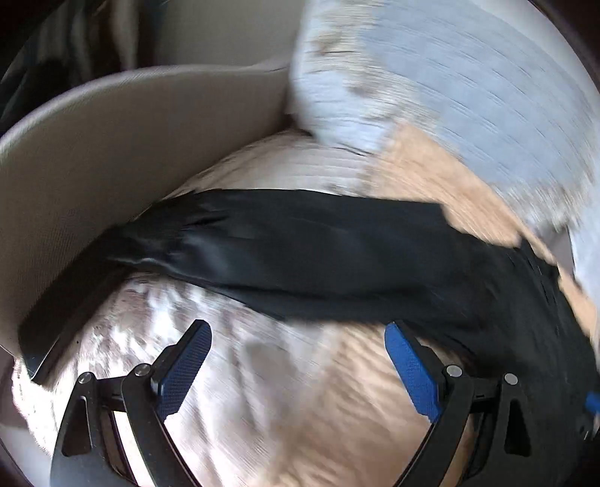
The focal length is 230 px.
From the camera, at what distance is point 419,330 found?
0.513 feet

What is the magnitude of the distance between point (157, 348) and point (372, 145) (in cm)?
38.8

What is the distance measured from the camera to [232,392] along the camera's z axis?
122 millimetres

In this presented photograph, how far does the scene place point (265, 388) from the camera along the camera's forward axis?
0.13 meters

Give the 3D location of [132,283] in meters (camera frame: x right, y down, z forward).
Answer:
(-0.137, 0.022, 0.156)

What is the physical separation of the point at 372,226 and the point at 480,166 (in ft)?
0.93

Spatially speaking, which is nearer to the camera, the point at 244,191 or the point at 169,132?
the point at 169,132

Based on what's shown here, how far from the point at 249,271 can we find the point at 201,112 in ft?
0.64

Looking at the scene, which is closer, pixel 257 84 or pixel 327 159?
pixel 257 84

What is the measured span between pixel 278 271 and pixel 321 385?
9.2 cm

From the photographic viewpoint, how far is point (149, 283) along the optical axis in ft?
0.52

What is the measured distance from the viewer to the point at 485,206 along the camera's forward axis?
28.6 cm

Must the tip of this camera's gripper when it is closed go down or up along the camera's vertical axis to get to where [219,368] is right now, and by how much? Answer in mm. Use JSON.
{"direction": "down", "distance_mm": 37}

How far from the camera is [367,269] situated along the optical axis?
0.18 m

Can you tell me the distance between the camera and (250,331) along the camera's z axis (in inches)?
6.04

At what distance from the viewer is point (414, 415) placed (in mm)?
126

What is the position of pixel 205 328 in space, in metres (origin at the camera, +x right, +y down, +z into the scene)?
(-0.045, 0.036, 0.105)

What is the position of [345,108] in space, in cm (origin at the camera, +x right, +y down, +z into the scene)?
(8.2, -24.6, 32.0)

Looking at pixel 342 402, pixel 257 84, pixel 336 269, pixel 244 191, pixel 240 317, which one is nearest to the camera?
pixel 342 402

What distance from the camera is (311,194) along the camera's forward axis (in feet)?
0.82

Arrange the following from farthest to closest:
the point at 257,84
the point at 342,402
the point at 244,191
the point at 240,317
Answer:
1. the point at 257,84
2. the point at 244,191
3. the point at 240,317
4. the point at 342,402

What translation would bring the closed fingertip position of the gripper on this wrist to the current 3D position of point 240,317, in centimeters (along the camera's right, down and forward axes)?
(-4.0, 0.9, 2.8)

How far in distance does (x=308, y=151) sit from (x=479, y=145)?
1.003ft

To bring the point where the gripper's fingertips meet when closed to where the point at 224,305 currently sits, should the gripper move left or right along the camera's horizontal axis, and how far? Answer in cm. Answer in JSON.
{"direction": "left", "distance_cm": 5.3}

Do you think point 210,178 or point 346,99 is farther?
point 346,99

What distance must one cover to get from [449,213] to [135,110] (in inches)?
16.44

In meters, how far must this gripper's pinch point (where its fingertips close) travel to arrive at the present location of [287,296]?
0.04
